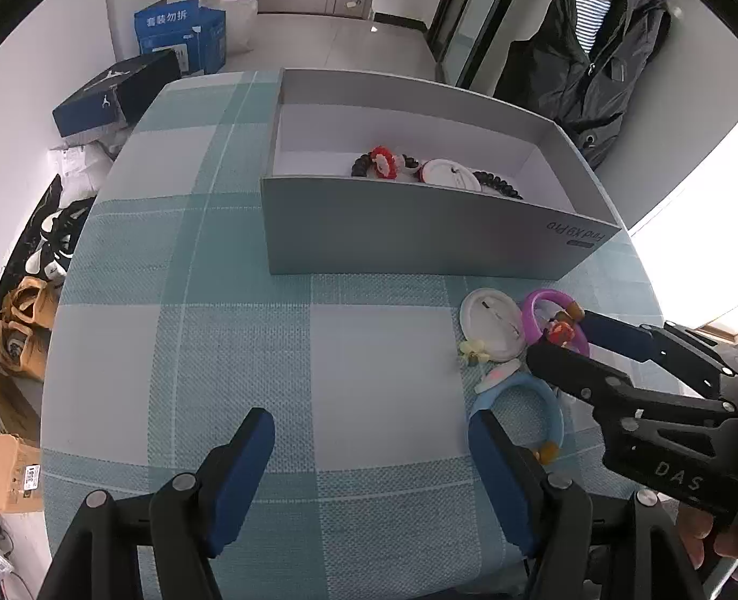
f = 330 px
(1) what is distance of the point at (421, 422) to the camera
(in centimetres) Tell me briefly.
Solution: Somewhere near 13.8 cm.
(2) camera to the point at (246, 459) distance pls
(in centimetres) Tell me briefly.
Solution: 8.2 cm from the camera.
(3) Checking: how far is the table at (241, 343) from my camera right now? (in centimetres) Tell me briefly.
Solution: 13.8 cm, roughly.
(4) From where this photo was taken, how far away is the point at (385, 352)? (in centimetres) Tell me briefly.
Solution: Roughly 15.0 cm from the viewpoint.
(5) Distance of the point at (398, 87) from the lens? (in centimetres) Tell me briefly.
Solution: Depth: 16.3 cm.
(6) Determine whether the point at (388, 136) or the point at (505, 502) is closer to the camera. Tell me briefly.
Solution: Looks like the point at (505, 502).
(7) What is the distance between the camera and the point at (634, 410)? (in centimetres) Tell me briefly.
Solution: Roughly 9.0 cm from the viewpoint.
